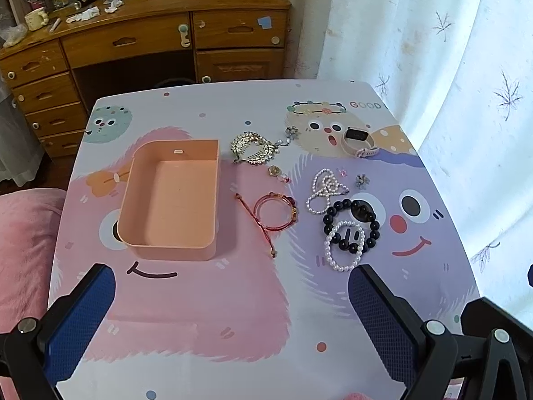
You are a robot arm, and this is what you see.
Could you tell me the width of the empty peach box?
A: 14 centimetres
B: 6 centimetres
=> A
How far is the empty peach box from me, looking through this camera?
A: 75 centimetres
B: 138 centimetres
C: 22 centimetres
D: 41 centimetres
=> D
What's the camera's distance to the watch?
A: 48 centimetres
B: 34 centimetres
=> A
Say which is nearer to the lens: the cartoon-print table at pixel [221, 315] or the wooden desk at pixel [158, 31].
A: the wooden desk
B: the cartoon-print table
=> B
